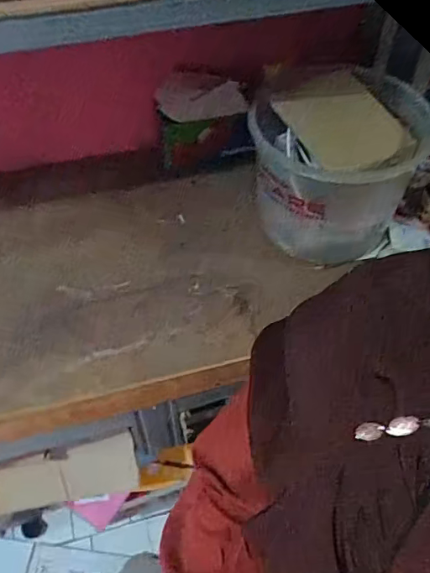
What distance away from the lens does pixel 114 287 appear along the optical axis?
32.71 inches

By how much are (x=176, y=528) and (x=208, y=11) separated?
504 mm

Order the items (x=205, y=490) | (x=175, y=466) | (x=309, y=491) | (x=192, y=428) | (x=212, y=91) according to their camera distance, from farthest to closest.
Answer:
(x=175, y=466) > (x=212, y=91) > (x=192, y=428) > (x=205, y=490) > (x=309, y=491)

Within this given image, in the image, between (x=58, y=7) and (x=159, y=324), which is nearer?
(x=58, y=7)

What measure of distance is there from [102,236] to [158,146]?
20.5 cm

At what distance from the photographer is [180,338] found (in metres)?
0.779

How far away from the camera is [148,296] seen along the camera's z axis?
82.3 cm

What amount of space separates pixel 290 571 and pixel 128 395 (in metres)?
0.343

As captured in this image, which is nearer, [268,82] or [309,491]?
[309,491]

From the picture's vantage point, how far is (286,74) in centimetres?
87.1

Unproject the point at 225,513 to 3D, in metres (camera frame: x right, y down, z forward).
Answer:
(0.009, 0.192, 0.431)

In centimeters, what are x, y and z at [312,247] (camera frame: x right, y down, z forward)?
(15.6, -6.3, 82.3)

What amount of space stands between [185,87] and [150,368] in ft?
1.705

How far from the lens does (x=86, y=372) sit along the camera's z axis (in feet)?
2.389

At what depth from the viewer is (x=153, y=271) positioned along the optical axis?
852mm

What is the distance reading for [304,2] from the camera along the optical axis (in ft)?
1.827

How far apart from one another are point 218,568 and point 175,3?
20.50 inches

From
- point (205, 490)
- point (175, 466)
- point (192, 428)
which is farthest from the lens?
point (175, 466)

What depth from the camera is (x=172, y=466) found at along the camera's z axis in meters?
1.076

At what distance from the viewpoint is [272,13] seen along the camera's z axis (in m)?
0.553

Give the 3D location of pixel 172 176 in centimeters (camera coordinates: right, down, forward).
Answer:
(-8.2, -21.2, 98.9)

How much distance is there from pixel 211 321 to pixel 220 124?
0.380 metres
